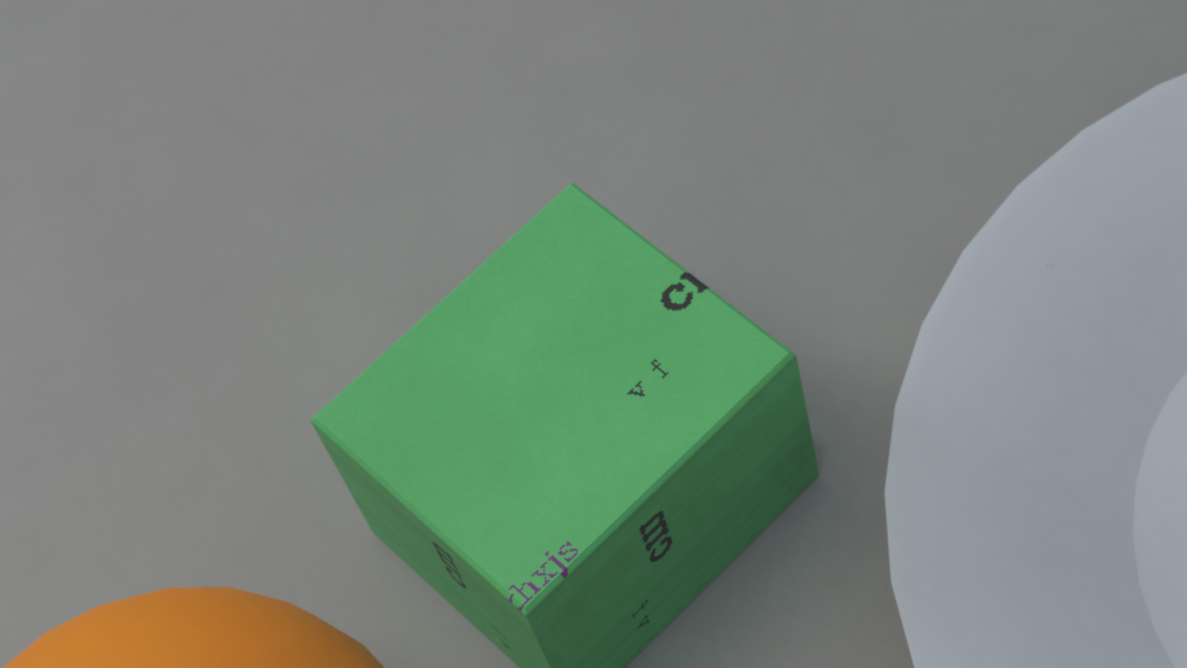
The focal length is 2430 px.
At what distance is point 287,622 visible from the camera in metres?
0.374

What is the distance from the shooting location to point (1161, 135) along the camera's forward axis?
1.455ft

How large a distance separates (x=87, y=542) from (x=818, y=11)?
0.179 meters

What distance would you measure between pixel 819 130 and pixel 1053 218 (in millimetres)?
58

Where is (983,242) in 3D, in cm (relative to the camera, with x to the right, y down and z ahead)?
(7.0, -1.6, 43.6)

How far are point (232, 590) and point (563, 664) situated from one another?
5.8 centimetres

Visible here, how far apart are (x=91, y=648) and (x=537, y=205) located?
15.0 cm

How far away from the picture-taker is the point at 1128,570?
41.5 cm

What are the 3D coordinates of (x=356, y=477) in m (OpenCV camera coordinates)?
(-0.041, 0.025, 0.417)

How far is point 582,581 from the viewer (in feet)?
1.292

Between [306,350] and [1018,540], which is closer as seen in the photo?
[1018,540]

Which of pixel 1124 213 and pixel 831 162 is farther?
pixel 831 162

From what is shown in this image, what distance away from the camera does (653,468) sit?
0.395 metres

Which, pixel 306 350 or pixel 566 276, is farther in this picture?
pixel 306 350

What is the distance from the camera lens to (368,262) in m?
0.480

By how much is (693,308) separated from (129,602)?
0.105 meters

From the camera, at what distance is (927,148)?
0.472m

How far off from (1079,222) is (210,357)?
16.8cm

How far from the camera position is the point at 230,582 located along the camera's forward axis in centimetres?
44.9

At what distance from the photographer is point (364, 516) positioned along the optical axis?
0.442 metres

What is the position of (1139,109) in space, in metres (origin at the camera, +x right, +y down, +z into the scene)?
(0.100, -0.041, 0.445)
